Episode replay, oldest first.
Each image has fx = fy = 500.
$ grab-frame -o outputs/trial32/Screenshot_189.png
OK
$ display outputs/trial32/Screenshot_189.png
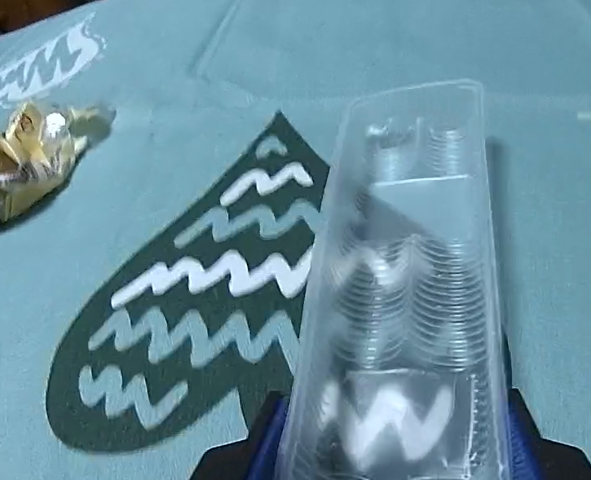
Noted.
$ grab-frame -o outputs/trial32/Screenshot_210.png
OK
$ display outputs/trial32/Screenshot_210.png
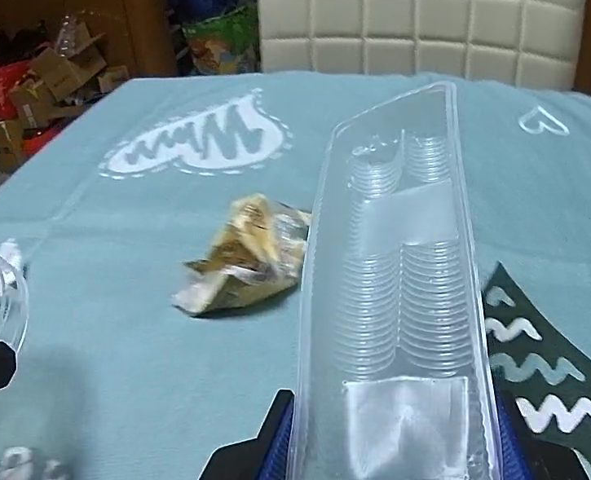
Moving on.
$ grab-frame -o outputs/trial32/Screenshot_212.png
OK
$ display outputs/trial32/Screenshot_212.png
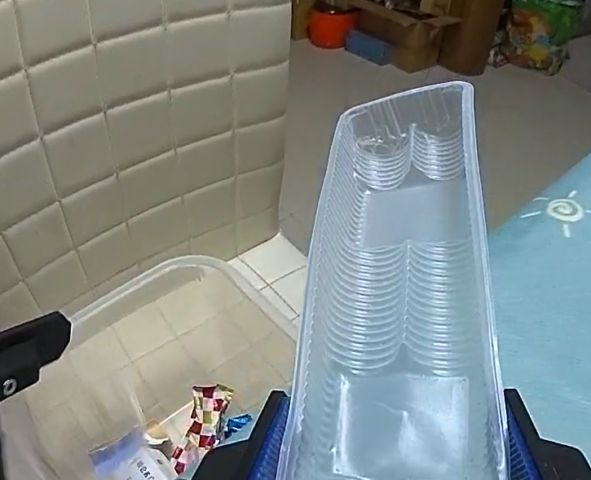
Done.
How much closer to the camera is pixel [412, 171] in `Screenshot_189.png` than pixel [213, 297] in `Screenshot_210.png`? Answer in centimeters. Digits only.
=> 8
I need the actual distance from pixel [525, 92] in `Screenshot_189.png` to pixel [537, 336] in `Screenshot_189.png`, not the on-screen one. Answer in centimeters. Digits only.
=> 14
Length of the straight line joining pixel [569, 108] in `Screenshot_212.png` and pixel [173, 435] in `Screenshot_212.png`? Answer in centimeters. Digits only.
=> 221
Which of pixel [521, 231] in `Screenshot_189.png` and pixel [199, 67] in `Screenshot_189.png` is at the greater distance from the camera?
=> pixel [199, 67] in `Screenshot_189.png`
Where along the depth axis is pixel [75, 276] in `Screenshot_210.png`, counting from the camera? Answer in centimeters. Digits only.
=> 31
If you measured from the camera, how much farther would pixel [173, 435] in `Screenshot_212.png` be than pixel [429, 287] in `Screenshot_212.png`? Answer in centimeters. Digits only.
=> 32
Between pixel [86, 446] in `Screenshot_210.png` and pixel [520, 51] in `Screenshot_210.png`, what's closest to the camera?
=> pixel [86, 446] in `Screenshot_210.png`
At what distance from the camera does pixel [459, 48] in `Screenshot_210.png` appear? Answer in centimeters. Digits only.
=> 55
